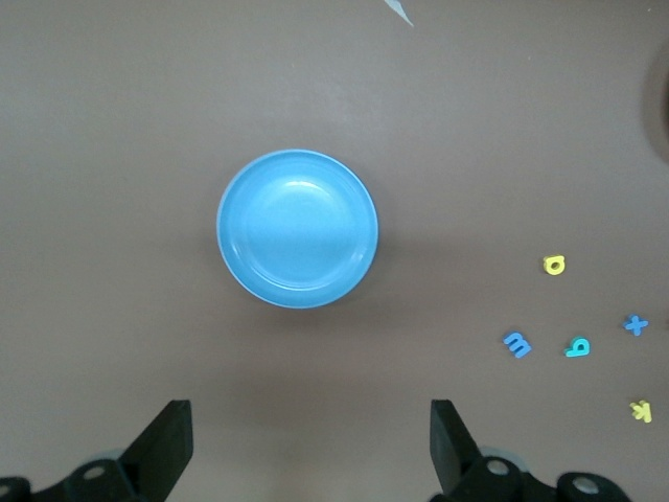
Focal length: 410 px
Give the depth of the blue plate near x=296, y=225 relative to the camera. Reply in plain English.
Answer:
Looks like 51.0 cm.
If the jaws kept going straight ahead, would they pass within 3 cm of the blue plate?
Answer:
no
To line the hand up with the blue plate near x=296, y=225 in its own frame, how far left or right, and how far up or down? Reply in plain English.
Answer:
Move 4.2 cm to the left and 6.9 cm up.
